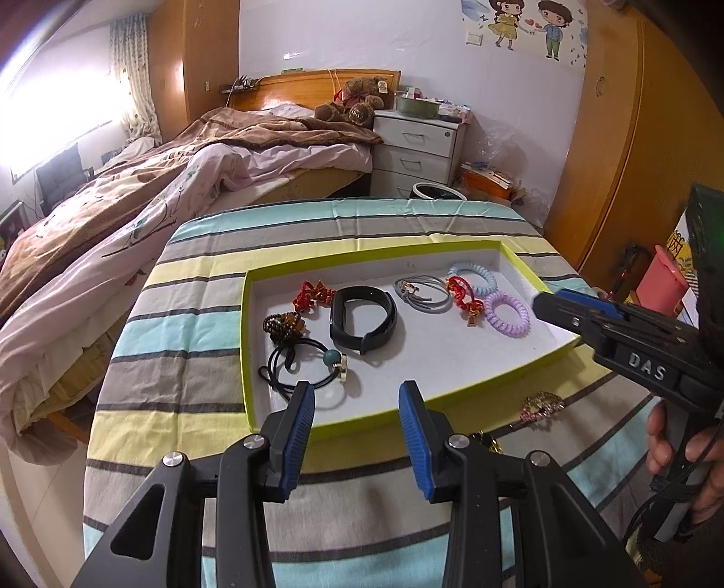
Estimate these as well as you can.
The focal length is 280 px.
I'd like the distance from the camera to the green-rimmed white tray at pixel column 247, row 344. Report lengths in centimetres. Tell me briefly. Answer: That's 18.5 cm.
Measure how far the spot at column 548, row 214 and the pink brooch at pixel column 541, row 405 are from each other. Report lengths in centimetres. Tell me briefly. Answer: 168.4 cm
From the camera, how far is the pink brooch at pixel column 541, row 405 (centimetres)? Tell me briefly. Answer: The depth is 18.0 cm.
At what distance from the camera does the spot at column 317, row 132 appear (centimetres)? Tell me briefly. Answer: Roughly 101.6 cm.
The spot at column 283, row 93 closer than the spot at column 376, row 500? Reply YES or NO. Answer: NO
Camera-to-spot at column 176, row 223 range (centimetres)? Tell me briefly. Answer: I'd estimate 52.0 cm.
